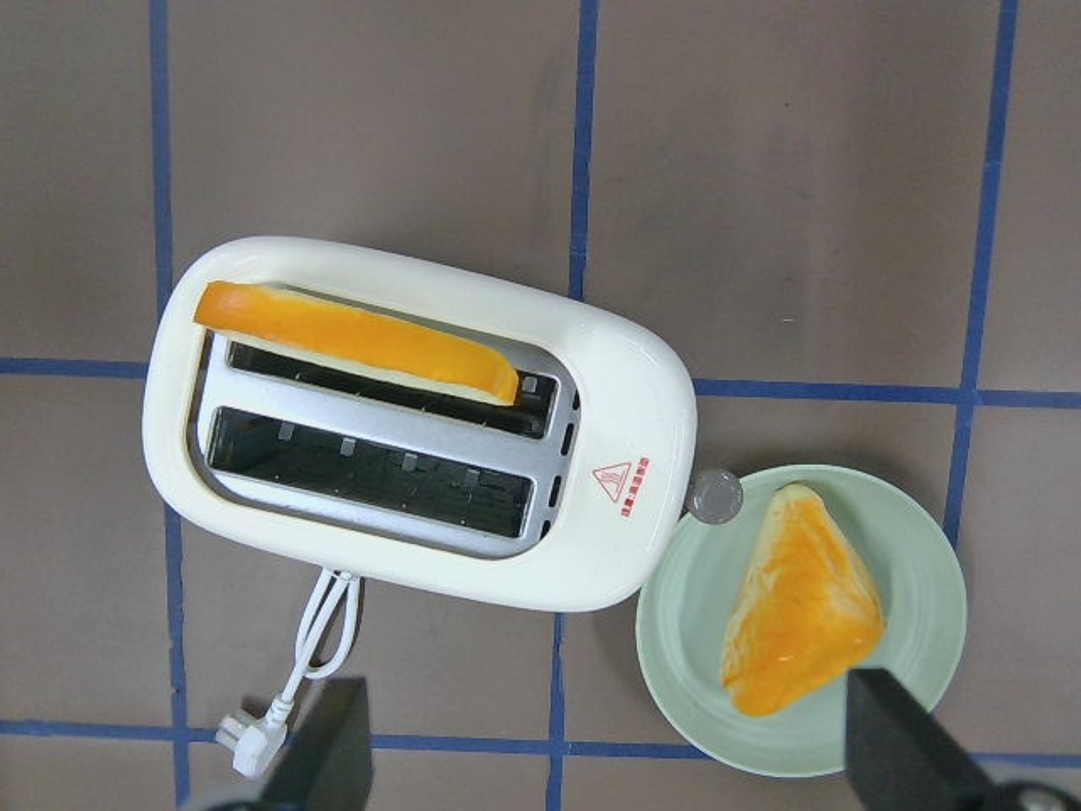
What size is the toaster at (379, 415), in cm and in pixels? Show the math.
Real span ~ 21.9 cm
Endpoints: (149, 363), (686, 485)
Span in the image = sqrt((686 - 149)**2 + (485 - 363)**2) = 551 px
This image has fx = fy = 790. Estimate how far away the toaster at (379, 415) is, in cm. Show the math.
Depth = focal length * real span / span in the image = 790 * 21.9 / 551 = 31.4 cm
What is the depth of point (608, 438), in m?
0.312
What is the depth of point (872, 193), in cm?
45.7
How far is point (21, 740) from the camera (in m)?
0.514
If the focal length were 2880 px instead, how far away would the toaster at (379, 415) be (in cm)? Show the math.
Depth = focal length * real span / span in the image = 2880 * 21.9 / 551 = 114.5 cm
